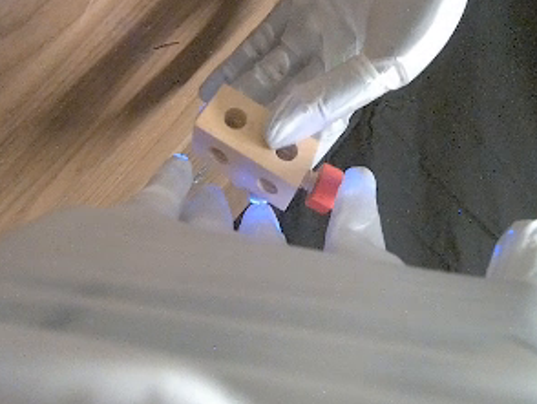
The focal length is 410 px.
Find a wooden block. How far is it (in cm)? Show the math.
Pixel: (234, 119)
Opposite edges: (199, 114), (301, 178)
Size in pixels = sqrt((301 - 199)^2 + (178 - 114)^2) = 120 px
Real size ≈ 6.6 cm
Depth = focal length * real size / size in pixels = 410 * 6.6 / 120 = 22.6 cm
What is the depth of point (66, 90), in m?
0.228
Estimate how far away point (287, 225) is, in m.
0.703
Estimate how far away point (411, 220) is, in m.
0.715
